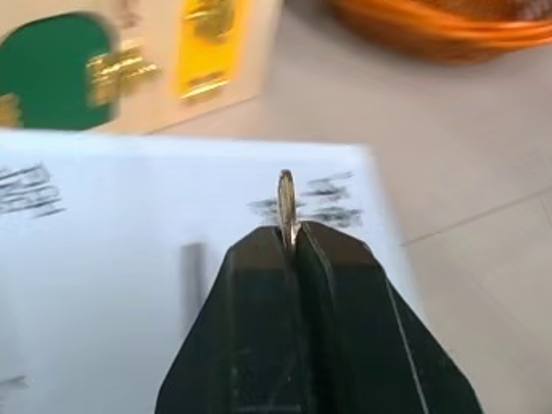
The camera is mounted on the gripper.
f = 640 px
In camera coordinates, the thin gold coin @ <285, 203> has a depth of 10.7 centimeters.
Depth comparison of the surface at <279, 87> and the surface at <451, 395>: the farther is the surface at <279, 87>.
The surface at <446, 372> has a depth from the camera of 6.7 centimeters.
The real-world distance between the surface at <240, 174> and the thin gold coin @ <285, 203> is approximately 7.3 centimeters.
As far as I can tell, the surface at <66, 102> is 32.9 centimeters from the camera.
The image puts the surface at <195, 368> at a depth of 6.7 centimeters.
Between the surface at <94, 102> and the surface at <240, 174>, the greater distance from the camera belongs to the surface at <94, 102>.
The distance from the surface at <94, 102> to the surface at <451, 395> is 30.9 centimeters.
